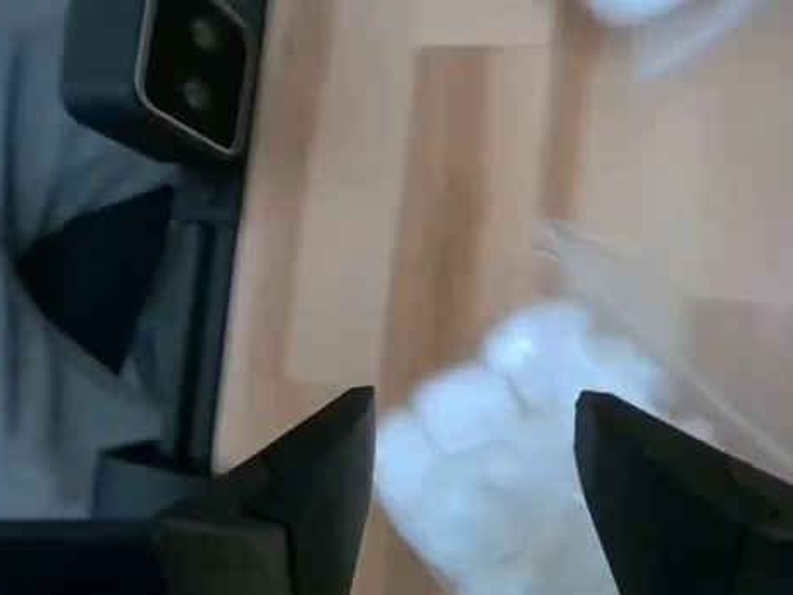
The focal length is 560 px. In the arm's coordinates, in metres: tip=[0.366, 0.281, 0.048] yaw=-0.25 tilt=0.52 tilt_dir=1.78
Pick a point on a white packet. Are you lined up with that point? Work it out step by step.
White packet: pixel (510, 444)
Spot straight below the gripper: (500, 396)
Gap right in the picture ≈ 0.002 m
Gap up in the picture ≈ -0.013 m
Picture right, in the arm's axes = (cos(yaw), sin(yaw)) = (cos(-0.25), sin(-0.25)) = (0.969, -0.247)
Picture up, in the arm's axes = (-sin(yaw), cos(yaw)) = (0.247, 0.969)
Move = gap right × picture right + gap up × picture up = 0.002 × (0.969, -0.247) + (-0.013) × (0.247, 0.969) = (-0.001, -0.013) m
New position = tip + move = (0.366, 0.281) + (-0.001, -0.013) = (0.365, 0.268) m
Length of the move = √((-0.001)² + (-0.013)²) = 0.013 m
Lined up (within 0.02 m)? 0.013 < 0.02, so yes
